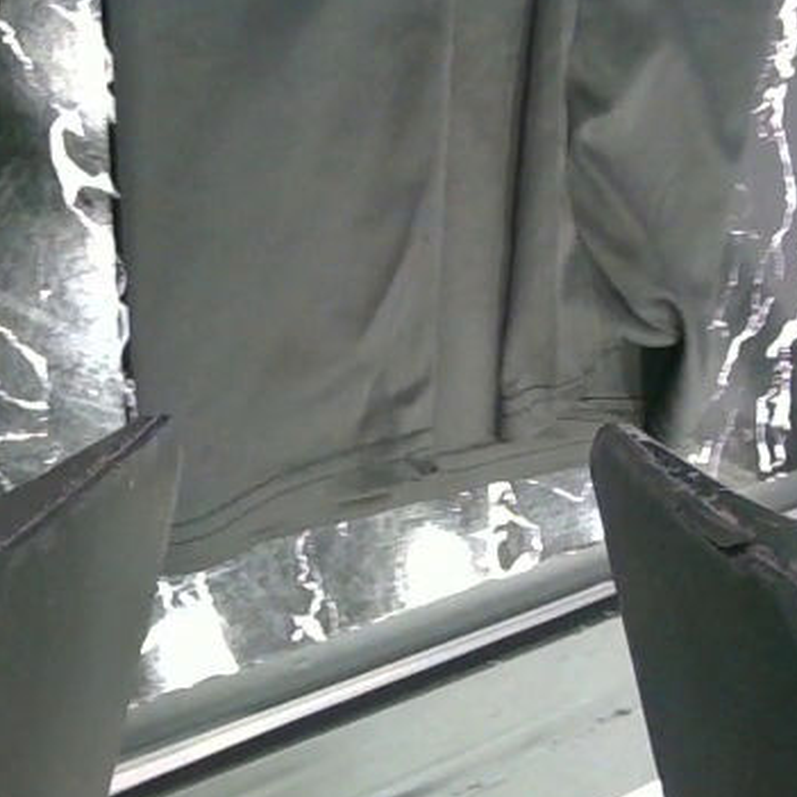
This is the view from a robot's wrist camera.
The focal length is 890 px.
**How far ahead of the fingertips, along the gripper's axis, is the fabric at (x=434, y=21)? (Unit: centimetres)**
16.1

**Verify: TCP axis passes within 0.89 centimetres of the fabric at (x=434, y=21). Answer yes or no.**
No.

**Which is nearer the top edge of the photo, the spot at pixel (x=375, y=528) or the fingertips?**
The fingertips.

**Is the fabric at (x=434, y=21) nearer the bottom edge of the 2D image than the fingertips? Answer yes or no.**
No.

